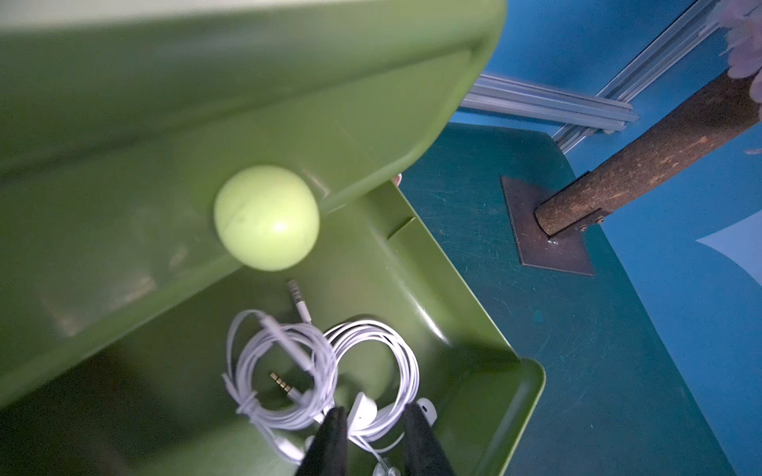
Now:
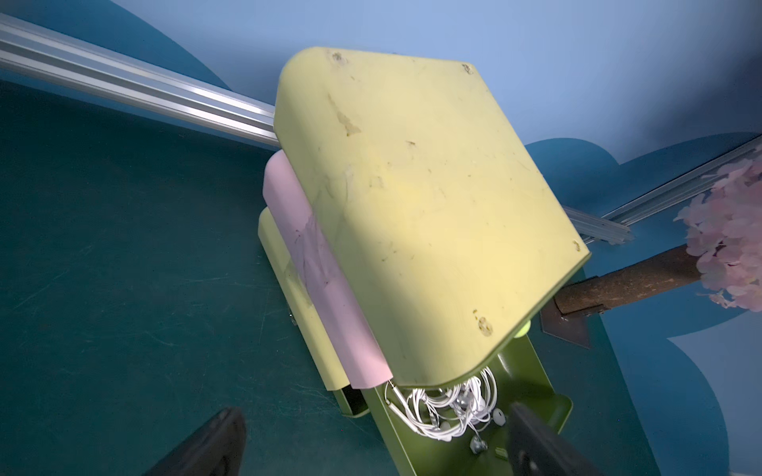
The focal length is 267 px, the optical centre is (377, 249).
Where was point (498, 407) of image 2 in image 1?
[424, 400]
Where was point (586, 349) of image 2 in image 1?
[587, 274]
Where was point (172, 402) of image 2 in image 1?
out of view
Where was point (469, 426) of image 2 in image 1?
[365, 447]
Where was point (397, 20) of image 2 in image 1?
out of view
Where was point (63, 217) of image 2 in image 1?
out of view
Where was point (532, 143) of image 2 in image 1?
out of view
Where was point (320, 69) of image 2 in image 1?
out of view
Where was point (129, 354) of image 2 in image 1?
out of view
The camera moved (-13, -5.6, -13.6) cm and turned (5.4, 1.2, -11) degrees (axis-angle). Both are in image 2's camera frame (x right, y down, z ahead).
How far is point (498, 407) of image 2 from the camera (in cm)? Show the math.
Same point in image 1: (424, 400)
Lens distortion: small, but non-square pixels can throw off triangulation
Depth ≈ 30.1 cm
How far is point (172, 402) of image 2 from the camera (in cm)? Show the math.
Same point in image 1: out of view, so can't triangulate
Depth ≈ 24.3 cm
